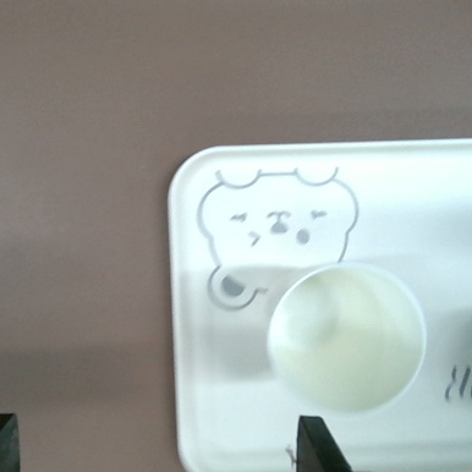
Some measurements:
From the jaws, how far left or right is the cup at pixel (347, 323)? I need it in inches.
right by 4.5 inches
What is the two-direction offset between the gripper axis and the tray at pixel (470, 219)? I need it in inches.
right by 7.6 inches; up by 3.0 inches
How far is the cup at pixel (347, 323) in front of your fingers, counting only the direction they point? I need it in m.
0.147 meters
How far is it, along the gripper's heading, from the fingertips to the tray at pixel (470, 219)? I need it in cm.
14.9 centimeters
